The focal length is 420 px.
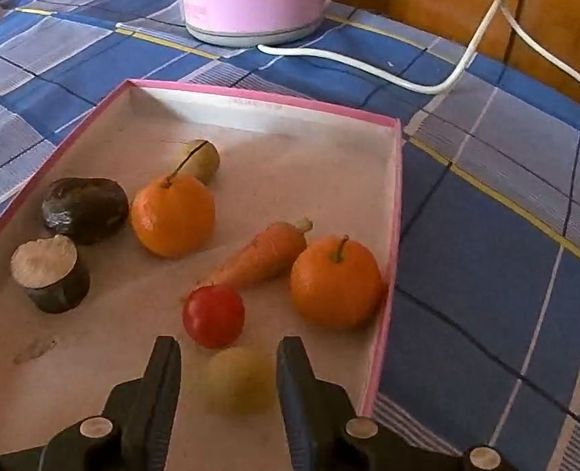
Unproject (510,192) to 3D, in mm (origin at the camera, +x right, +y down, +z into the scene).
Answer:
(155, -29, 262)

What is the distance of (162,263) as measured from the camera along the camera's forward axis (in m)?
0.201

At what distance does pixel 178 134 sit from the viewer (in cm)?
27.0

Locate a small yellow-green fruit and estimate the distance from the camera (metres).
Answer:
(237, 379), 0.156 metres

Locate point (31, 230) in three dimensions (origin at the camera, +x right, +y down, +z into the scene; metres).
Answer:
(-0.144, -0.003, 0.202)

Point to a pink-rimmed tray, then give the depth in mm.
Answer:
(393, 198), 202 mm

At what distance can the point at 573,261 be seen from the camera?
0.229m

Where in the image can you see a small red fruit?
(214, 315)

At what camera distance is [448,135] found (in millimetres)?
293

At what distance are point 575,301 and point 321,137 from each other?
0.195 metres

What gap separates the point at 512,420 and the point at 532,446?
0.018 m

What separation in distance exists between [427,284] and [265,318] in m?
0.088

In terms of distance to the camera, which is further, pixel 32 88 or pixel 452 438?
pixel 32 88

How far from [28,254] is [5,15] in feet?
2.094

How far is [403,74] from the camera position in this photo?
1.134ft

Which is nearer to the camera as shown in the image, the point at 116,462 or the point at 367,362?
the point at 116,462

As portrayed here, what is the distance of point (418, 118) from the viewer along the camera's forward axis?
301 mm

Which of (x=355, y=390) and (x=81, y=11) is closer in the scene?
(x=355, y=390)

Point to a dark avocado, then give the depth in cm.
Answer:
(86, 205), 18.9 cm

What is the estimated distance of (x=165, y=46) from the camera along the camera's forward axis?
1.223ft

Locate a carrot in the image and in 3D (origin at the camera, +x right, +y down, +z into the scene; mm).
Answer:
[264,254], at (-11, 9, 190)

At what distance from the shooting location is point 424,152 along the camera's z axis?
276 millimetres
